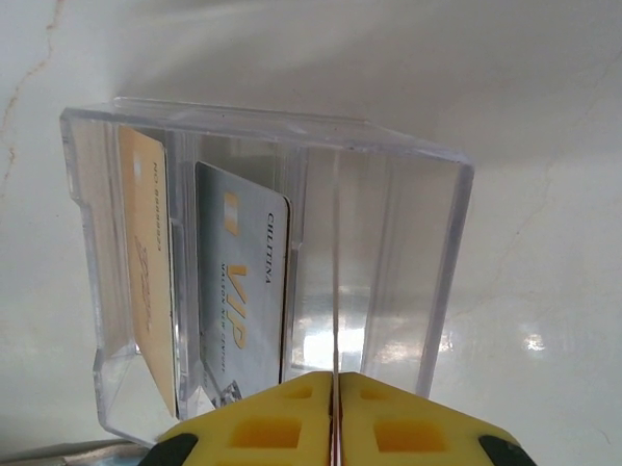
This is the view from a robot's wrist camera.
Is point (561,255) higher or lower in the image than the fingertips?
In the image, point (561,255) appears higher than the fingertips.
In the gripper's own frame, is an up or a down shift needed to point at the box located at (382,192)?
Go up.
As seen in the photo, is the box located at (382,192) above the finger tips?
Yes.
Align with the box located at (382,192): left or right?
Should be right.
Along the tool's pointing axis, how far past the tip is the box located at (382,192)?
Around 6.7 centimetres forward.
